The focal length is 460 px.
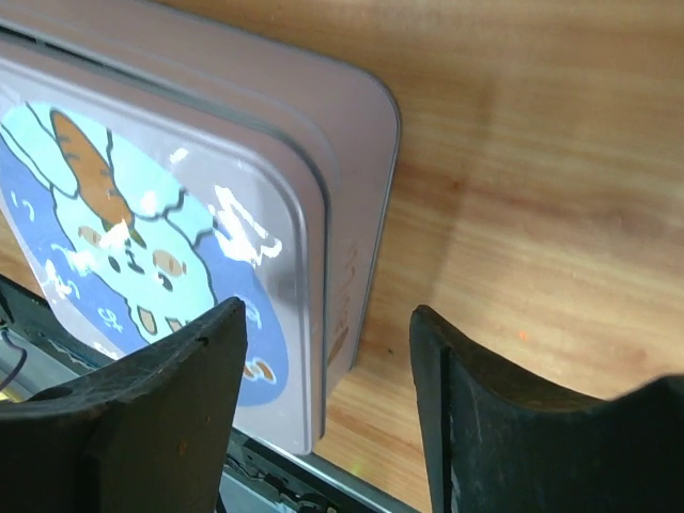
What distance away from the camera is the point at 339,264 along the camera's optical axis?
162 millimetres

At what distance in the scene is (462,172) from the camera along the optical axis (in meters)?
0.17

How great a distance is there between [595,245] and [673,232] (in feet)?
0.07

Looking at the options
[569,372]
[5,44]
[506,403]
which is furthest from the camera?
[569,372]

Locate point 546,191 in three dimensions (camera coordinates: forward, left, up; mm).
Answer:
(154, -69, 22)

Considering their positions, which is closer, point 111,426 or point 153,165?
point 111,426

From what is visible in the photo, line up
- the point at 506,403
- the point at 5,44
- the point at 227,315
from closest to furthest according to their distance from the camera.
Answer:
the point at 506,403 < the point at 227,315 < the point at 5,44

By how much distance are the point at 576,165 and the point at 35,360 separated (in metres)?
0.80

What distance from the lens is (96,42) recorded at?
0.15 meters

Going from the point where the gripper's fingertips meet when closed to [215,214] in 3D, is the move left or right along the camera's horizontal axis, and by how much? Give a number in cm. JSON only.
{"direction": "left", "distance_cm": 3.4}

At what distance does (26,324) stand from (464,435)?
2.272 ft

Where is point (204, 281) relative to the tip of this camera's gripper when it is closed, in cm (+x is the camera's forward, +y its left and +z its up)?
(2.1, 4.6, 0.8)

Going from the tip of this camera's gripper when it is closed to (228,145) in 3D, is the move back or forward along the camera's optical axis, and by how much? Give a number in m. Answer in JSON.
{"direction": "back", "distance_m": 0.024}

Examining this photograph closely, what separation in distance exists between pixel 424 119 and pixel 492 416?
12.3cm

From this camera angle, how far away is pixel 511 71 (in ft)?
0.46

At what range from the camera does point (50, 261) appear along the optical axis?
236 mm

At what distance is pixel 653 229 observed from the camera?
14.2 cm

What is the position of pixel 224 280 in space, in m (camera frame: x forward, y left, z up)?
(0.163, 0.042, -0.009)

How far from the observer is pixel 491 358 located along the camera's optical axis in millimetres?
93

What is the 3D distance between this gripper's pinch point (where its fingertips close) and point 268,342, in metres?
0.04

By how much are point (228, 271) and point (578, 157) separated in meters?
0.12

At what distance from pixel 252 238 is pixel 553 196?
100 millimetres

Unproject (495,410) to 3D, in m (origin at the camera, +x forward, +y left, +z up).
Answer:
(0.061, -0.020, -0.020)

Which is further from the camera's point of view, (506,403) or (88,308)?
(88,308)

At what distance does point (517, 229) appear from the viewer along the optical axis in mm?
167

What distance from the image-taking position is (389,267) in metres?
0.21

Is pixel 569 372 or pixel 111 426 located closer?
pixel 111 426
